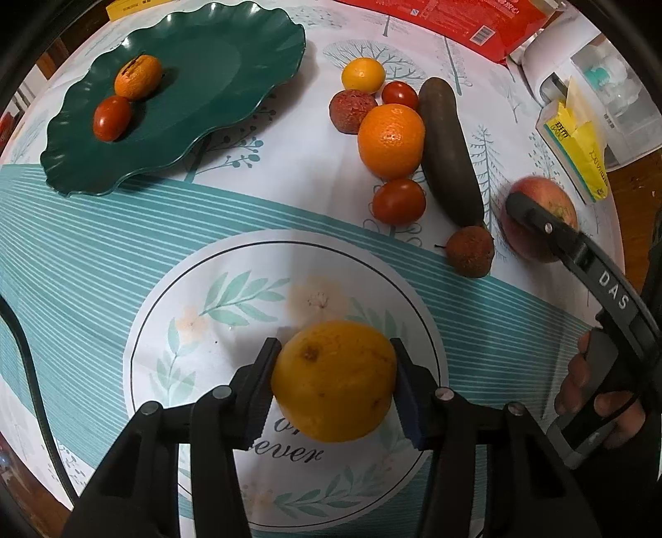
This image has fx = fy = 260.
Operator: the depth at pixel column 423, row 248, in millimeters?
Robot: Looks like 151 mm.
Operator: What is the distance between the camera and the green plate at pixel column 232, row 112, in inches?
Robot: The depth is 4.6 in.
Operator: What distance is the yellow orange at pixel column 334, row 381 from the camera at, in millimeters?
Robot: Approximately 84 mm.
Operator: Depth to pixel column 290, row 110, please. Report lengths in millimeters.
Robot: About 146 mm.
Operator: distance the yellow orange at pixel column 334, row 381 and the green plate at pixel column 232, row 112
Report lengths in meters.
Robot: They're about 0.149 m apart.
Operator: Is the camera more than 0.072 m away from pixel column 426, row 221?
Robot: Yep
